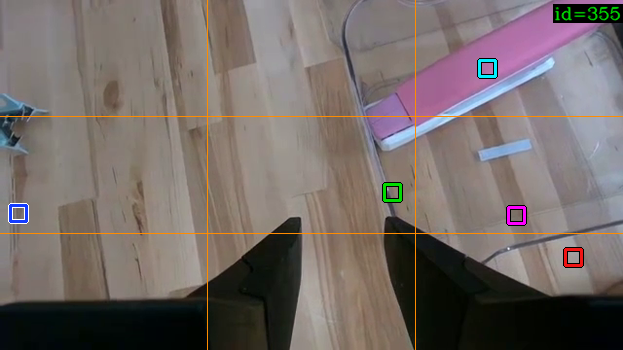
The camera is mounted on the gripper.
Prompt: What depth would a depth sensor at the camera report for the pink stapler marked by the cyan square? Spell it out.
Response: two hundred twelve millimetres

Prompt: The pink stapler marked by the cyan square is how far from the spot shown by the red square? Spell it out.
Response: one hundred sixty-seven millimetres

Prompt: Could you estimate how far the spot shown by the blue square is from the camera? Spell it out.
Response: three hundred seven millimetres

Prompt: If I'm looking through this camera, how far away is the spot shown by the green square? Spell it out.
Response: two hundred seventy-two millimetres

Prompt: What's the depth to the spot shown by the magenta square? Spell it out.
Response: two hundred fifty-eight millimetres

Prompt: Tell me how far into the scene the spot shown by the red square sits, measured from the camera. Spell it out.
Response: two hundred forty-eight millimetres

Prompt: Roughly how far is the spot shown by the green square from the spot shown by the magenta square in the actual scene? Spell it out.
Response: one hundred one millimetres

